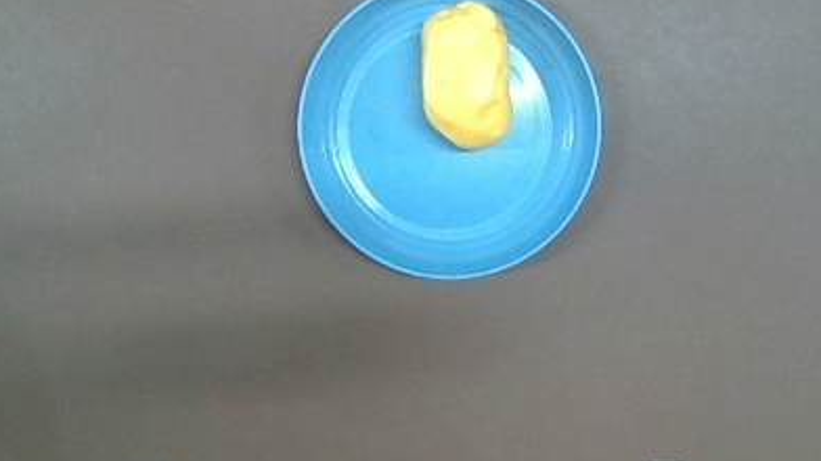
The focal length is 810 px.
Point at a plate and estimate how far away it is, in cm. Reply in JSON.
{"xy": [436, 210], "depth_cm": 54.6}
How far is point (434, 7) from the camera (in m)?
0.533
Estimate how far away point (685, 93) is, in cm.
54.4
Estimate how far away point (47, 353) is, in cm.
56.9
